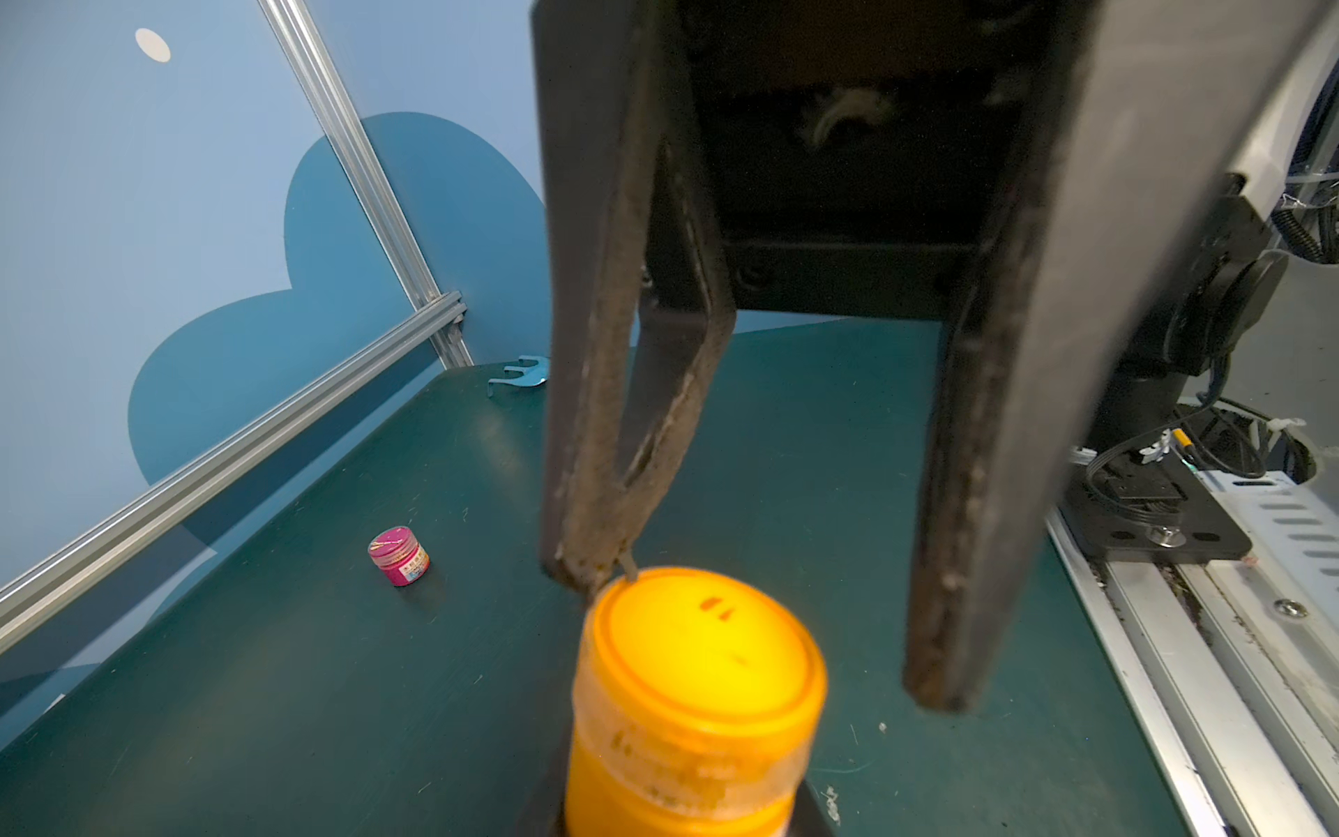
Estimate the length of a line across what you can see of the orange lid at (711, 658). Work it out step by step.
Physical size ≈ 3.3 cm
Edges: (587, 641), (826, 674)
Apparent size = sqrt((826 - 587)^2 + (674 - 641)^2) = 241 px
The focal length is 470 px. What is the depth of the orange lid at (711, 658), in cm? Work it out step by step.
Distance from the camera = focal length * physical size / apparent size = 470 * 3.3 / 241 = 6.4 cm
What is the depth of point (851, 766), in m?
0.21
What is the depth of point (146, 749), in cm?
30.4
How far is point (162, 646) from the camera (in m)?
0.38
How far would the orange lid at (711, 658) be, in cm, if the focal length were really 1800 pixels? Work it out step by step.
Distance from the camera = focal length * physical size / apparent size = 1800 * 3.3 / 241 = 24.6 cm
